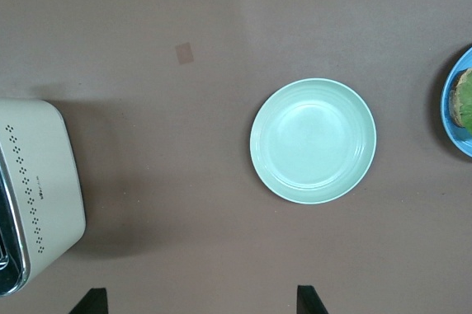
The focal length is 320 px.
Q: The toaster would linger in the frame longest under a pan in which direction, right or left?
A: left
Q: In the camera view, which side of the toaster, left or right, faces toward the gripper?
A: right
